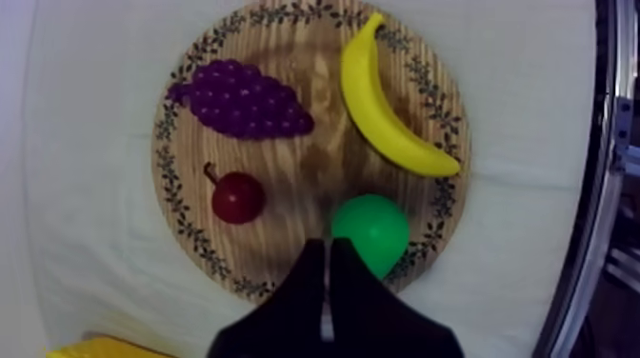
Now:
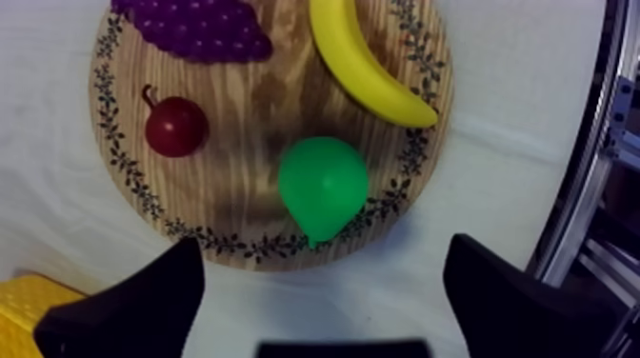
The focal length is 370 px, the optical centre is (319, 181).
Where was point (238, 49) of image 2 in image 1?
[286, 127]
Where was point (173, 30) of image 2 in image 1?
[228, 115]
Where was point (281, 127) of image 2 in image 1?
[328, 189]
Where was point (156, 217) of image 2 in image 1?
[224, 277]
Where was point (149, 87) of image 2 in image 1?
[209, 164]
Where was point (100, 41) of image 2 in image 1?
[158, 125]
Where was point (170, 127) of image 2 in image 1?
[234, 198]
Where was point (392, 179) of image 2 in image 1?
[428, 223]
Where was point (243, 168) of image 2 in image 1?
[299, 227]
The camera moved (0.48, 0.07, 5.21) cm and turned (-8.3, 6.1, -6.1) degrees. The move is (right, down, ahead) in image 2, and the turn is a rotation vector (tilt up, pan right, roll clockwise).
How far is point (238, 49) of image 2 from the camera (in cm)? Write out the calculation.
In image 1: (286, 127)
Lens distortion: too large to triangulate
Estimated depth ≈ 27.1 cm
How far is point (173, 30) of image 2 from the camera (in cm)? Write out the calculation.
In image 1: (228, 115)
Lens distortion: too large to triangulate
Estimated depth ≈ 24.8 cm
